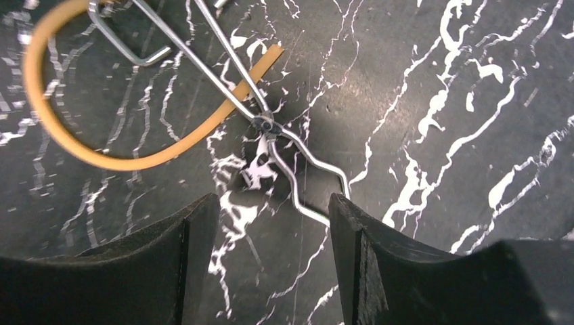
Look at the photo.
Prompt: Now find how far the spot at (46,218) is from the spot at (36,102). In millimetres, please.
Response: 84 mm

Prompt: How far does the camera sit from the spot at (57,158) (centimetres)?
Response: 19.9 cm

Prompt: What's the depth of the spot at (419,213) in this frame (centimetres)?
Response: 20.0 cm

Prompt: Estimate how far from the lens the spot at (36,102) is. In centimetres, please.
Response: 18.6 cm

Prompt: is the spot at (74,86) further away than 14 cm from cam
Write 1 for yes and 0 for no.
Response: 1

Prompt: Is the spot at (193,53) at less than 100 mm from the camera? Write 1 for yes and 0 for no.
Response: 0

